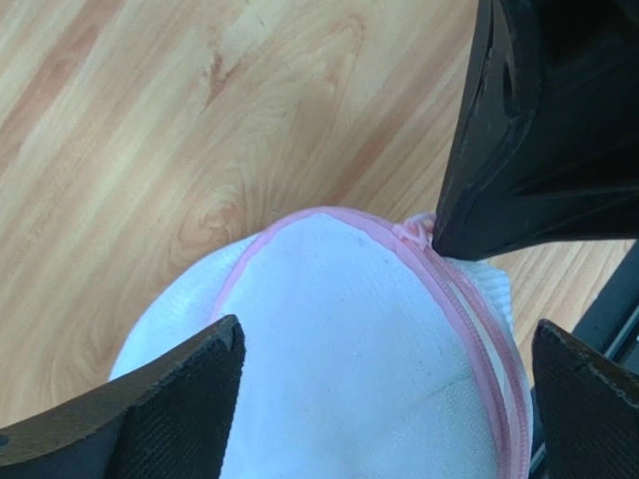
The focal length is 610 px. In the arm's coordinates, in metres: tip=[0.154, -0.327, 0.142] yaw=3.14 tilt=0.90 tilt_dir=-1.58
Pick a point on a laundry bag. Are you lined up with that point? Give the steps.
Laundry bag: at (377, 462)
Spot straight below the gripper: (385, 334)
Error right in the picture ≈ -0.002 m
Error up in the picture ≈ -0.031 m
Picture right, in the arm's axes = (cos(yaw), sin(yaw)) = (cos(3.14), sin(3.14)) = (-1.000, 0.002)
Picture up, in the arm's axes = (-sin(yaw), cos(yaw)) = (-0.002, -1.000)
Move = error right × picture right + error up × picture up = -0.002 × (-1.000, 0.002) + (-0.031) × (-0.002, -1.000) = (0.002, 0.031) m
New position = tip + move = (0.154, -0.327) + (0.002, 0.031) = (0.156, -0.296) m
Length of the move = √(0.002² + 0.031²) = 0.031 m
Lined up (within 0.02 m)? 0.031 ≥ 0.02, so no
